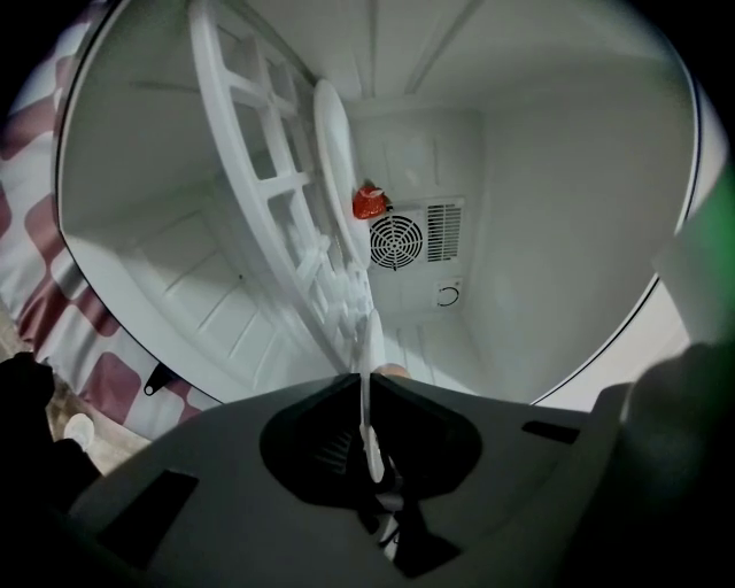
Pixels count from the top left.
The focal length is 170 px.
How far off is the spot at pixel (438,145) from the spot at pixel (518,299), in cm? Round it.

20 cm

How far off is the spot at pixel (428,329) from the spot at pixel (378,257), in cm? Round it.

17 cm

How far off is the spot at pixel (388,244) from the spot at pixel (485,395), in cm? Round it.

26 cm

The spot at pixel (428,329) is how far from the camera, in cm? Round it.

31 cm

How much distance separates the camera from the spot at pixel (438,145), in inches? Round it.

6 in

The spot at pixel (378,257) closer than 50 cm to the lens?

yep

